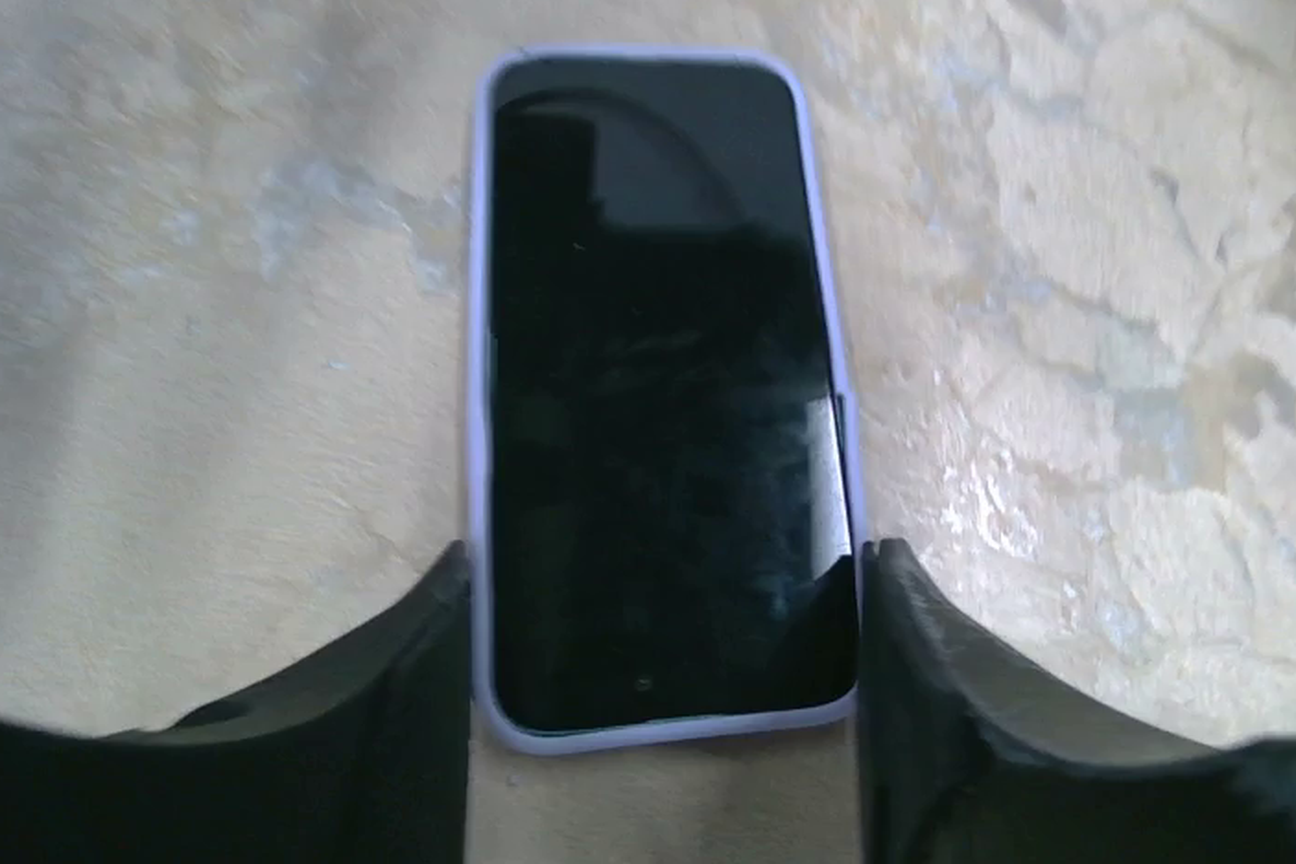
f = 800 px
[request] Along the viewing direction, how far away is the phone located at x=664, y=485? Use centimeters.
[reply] 16.1 cm
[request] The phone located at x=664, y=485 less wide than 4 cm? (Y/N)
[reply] N
